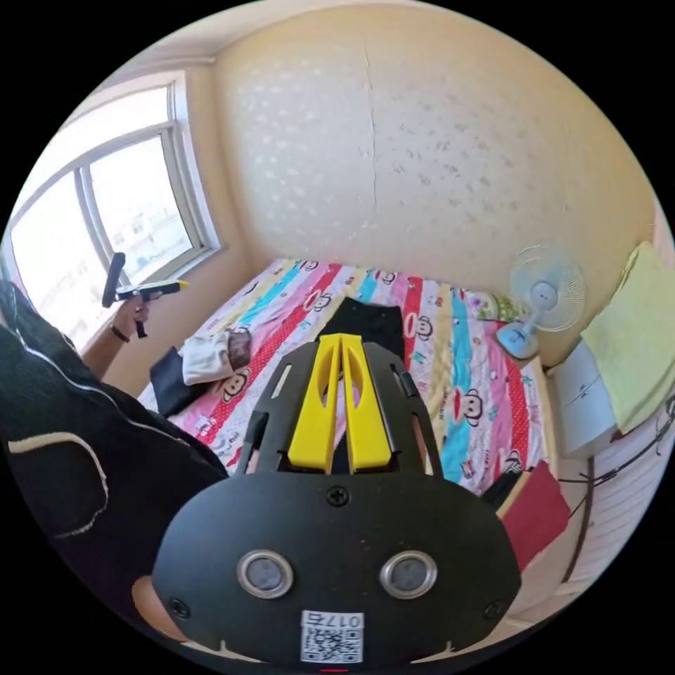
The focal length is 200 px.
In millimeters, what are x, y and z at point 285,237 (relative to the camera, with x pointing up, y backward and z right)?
(965, -1583, -477)

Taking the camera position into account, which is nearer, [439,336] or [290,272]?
[439,336]

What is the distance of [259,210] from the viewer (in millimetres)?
1457

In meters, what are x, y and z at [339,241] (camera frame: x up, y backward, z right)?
(0.816, -1.436, 0.015)

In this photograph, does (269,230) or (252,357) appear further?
(269,230)

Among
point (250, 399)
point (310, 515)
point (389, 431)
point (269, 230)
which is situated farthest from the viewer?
point (269, 230)

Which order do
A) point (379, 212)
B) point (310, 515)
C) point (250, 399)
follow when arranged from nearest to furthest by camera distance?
point (310, 515), point (250, 399), point (379, 212)

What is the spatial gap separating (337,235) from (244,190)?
3.281ft

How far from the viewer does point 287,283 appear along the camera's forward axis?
1.460 meters

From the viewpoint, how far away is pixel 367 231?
1291 mm

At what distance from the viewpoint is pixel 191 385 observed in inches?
31.47

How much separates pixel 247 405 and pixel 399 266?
136.0 centimetres

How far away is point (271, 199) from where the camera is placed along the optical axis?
4.410 feet

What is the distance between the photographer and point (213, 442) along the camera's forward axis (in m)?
0.672

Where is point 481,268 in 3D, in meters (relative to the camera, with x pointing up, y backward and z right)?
(0.533, -1.098, 1.004)

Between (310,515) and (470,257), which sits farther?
(470,257)

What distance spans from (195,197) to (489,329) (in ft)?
8.329

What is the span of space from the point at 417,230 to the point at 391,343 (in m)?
0.822

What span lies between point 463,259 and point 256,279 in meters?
1.614

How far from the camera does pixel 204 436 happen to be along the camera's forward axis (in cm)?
68.9

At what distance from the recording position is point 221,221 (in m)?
1.417

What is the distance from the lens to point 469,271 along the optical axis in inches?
45.65

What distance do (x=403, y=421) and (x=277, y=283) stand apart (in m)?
1.566
